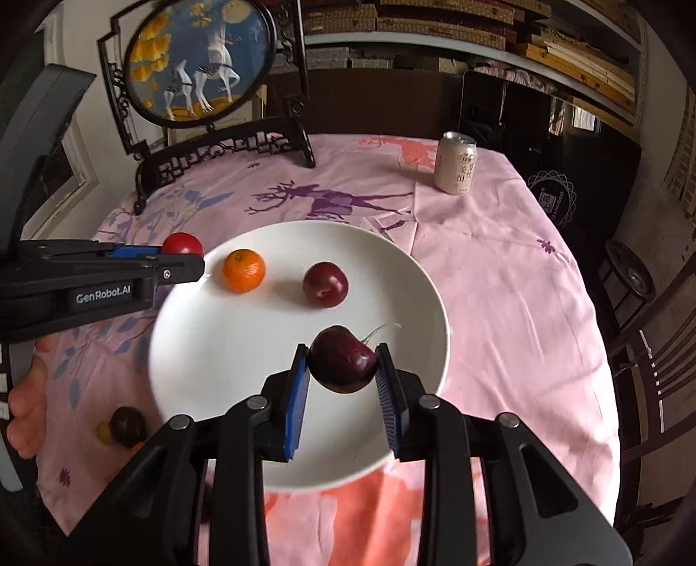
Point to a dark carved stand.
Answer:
(217, 147)

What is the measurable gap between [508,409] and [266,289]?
0.25m

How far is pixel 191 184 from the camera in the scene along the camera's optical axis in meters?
0.45

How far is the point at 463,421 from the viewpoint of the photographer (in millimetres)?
62

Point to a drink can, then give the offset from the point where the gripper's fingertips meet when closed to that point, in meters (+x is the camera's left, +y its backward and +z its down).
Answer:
(456,163), offset (-0.167, -0.216, -0.215)

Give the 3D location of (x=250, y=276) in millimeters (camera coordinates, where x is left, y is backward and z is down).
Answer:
(89, -244, -7)

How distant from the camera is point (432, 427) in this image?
6.5cm

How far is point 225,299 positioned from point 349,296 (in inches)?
4.99

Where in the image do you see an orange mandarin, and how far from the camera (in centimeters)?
[243, 270], 24.1 centimeters

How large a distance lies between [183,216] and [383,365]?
0.42 meters

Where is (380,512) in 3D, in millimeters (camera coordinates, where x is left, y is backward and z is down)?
(-25, -134, 158)

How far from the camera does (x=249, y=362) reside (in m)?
0.21

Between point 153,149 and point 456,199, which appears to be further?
point 153,149

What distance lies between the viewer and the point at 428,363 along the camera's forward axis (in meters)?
0.18

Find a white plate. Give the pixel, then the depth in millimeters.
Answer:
(209,344), 222 millimeters

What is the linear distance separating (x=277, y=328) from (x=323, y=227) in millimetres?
119

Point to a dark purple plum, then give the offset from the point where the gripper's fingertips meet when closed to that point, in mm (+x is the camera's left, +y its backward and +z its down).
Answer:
(342,358), offset (2, 23, -6)

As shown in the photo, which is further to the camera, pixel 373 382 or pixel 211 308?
pixel 211 308

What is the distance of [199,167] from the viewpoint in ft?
1.66

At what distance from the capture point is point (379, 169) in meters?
0.44

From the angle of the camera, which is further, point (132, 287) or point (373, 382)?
point (373, 382)

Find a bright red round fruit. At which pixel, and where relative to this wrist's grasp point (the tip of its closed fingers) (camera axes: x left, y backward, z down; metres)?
(182, 243), offset (0.108, -0.024, -0.063)

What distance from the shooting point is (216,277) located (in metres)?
0.26
